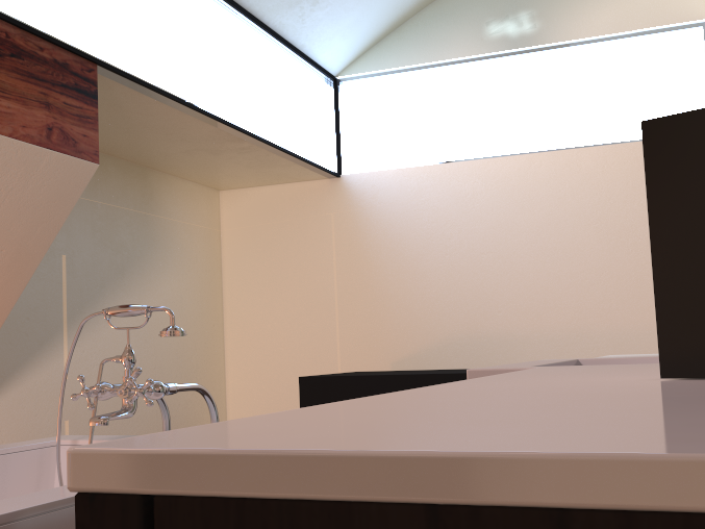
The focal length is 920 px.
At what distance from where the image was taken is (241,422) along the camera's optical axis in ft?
1.04

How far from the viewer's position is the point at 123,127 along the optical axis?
4.09m

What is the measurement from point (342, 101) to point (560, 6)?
134 cm

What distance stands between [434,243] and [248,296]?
120cm

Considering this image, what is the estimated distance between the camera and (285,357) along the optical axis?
5.49 metres

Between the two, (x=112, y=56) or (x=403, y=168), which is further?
(x=403, y=168)

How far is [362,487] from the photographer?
212 millimetres

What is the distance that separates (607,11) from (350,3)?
139 centimetres

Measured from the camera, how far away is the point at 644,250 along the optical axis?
192 inches

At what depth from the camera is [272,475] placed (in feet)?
0.72

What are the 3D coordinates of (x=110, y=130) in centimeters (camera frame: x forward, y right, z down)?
(414, -109, -61)

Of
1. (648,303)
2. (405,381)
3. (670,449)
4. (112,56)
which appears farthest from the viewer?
(648,303)

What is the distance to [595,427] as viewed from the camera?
10.1 inches

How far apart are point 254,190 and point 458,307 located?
57.7 inches

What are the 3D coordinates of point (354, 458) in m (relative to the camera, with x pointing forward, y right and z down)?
(0.21, 0.00, 0.04)

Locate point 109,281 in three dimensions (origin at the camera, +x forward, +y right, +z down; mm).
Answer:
(4525, -1206, 85)

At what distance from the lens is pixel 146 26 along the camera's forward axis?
3.64m

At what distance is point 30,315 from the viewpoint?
3.94 m

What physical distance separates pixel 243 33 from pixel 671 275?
4147mm

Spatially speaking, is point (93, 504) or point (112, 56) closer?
point (93, 504)

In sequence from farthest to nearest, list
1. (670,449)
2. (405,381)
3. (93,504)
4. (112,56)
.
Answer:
(405,381)
(112,56)
(93,504)
(670,449)

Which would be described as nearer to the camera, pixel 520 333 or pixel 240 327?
pixel 520 333

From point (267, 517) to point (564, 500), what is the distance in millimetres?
70
